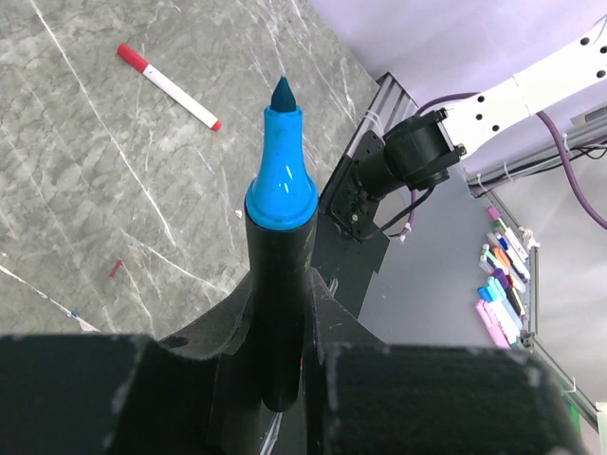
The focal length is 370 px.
Taking depth into account, what's the distance between the surface at (321, 103) and the surface at (432, 187)? Give it in millimetres. Answer in JSON.
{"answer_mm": 210}

Taking depth into account, what's the distance between the surface at (87, 232) and the surface at (376, 313)? Give it in millimetres. Answer in JSON.
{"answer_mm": 341}

Taking depth into account, what's the distance between the surface at (280, 285) and the surface at (229, 231)? Give it in millimetres. Answer in JSON.
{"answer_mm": 304}

Tell me which of the surface at (87, 232) and the surface at (376, 313) is more distant from the lens. Answer in JSON.
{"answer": "surface at (376, 313)"}

distance from camera to the surface at (432, 187)? Give it in millimetres. Answer in JSON.
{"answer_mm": 471}

The surface at (280, 285) — depth? Give it in millimetres. Answer in JSON.
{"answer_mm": 92}

